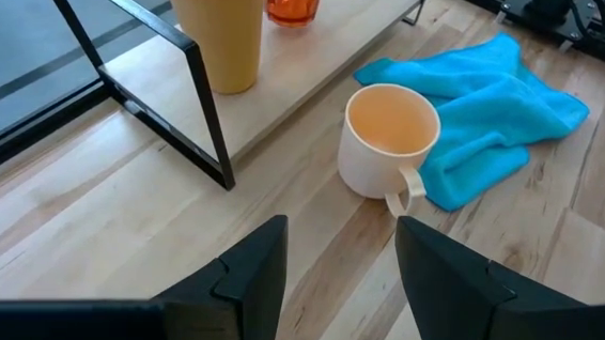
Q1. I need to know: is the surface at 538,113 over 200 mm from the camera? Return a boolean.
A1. true

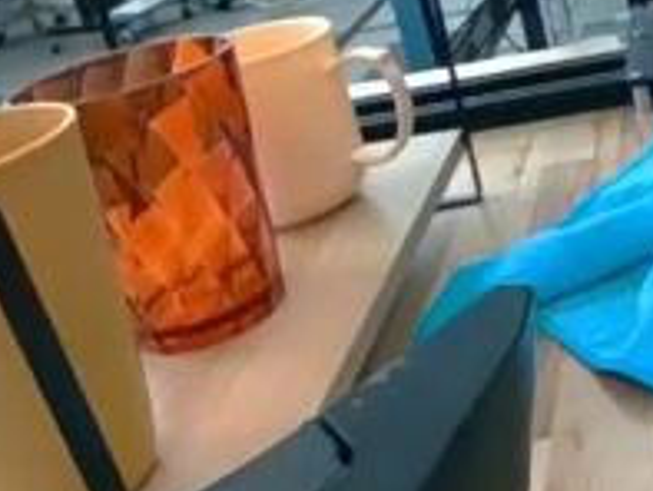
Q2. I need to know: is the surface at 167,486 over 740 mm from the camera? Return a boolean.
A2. false

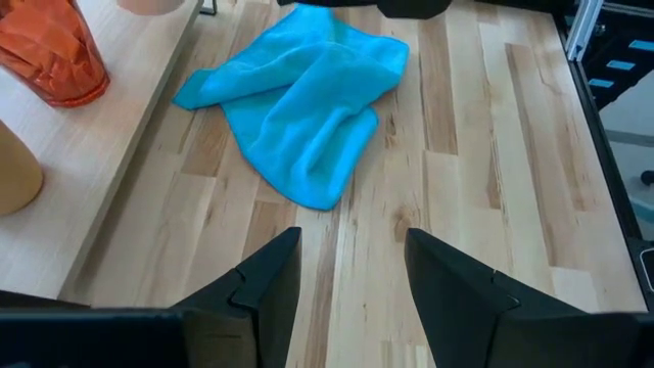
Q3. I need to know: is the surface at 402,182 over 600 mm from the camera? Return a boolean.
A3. false

